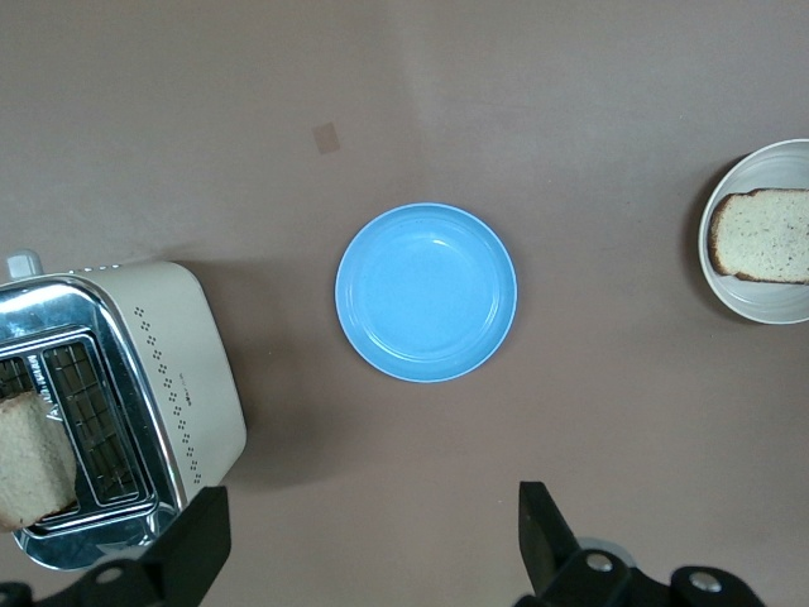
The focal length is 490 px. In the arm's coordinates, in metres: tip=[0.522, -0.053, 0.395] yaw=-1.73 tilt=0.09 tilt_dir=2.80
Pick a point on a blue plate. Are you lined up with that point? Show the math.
Blue plate: pixel (425, 291)
Going straight down, the gripper lands at: (405, 301)
Error right in the image: about 0.022 m
Error up in the image: about 0.012 m
Image right, in the arm's axes = (cos(yaw), sin(yaw)) = (cos(-1.73), sin(-1.73)) = (-0.159, -0.987)
Image up, in the arm's axes = (-sin(yaw), cos(yaw)) = (0.987, -0.159)
Move = error right * image right + error up * image up = 0.022 * (-0.159, -0.987) + 0.012 * (0.987, -0.159) = (0.008, -0.024) m
Goal = tip + move = (0.522, -0.053) + (0.008, -0.024) = (0.530, -0.077) m
Distance to move = sqrt(0.008^2 + (-0.024)^2) = 0.025 m
Lined up (within 0.02 m)? 0.025 >= 0.02, so no
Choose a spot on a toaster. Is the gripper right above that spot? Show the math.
Toaster: pixel (116, 342)
Going straight down, the gripper lands at: (405, 301)
Error right in the image: about -0.225 m
Error up in the image: about 0.001 m
Image right, in the arm's axes = (cos(yaw), sin(yaw)) = (cos(-1.73), sin(-1.73)) = (-0.159, -0.987)
Image up, in the arm's axes = (-sin(yaw), cos(yaw)) = (0.987, -0.159)
Move = error right * image right + error up * image up = -0.225 * (-0.159, -0.987) + 0.001 * (0.987, -0.159) = (0.037, 0.222) m
Goal = tip + move = (0.522, -0.053) + (0.037, 0.222) = (0.559, 0.169) m
Distance to move = sqrt(0.037^2 + 0.222^2) = 0.225 m
Lined up (within 0.02 m)? 0.225 >= 0.02, so no
